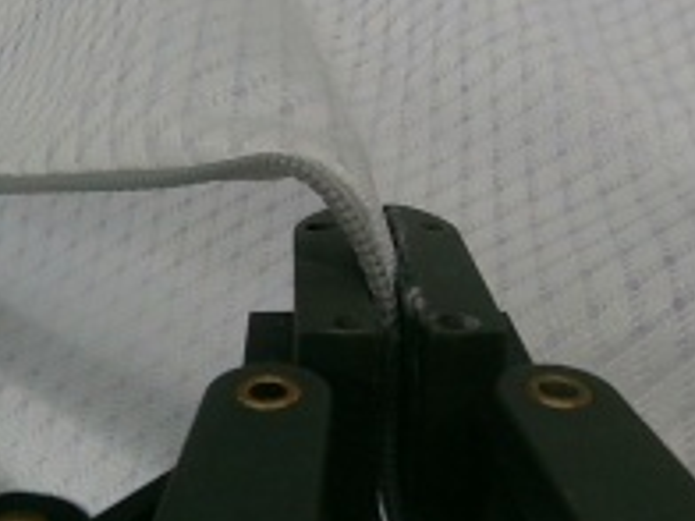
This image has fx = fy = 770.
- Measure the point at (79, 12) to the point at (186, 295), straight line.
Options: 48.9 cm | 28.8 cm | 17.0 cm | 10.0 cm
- 10.0 cm
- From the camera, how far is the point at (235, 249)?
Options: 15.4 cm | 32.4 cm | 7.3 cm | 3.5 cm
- 15.4 cm
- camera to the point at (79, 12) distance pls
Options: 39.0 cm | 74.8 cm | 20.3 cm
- 20.3 cm
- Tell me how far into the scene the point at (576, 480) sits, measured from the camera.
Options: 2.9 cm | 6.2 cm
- 6.2 cm
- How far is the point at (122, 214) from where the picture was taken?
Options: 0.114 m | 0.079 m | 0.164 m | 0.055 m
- 0.164 m
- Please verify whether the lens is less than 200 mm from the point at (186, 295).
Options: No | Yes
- Yes
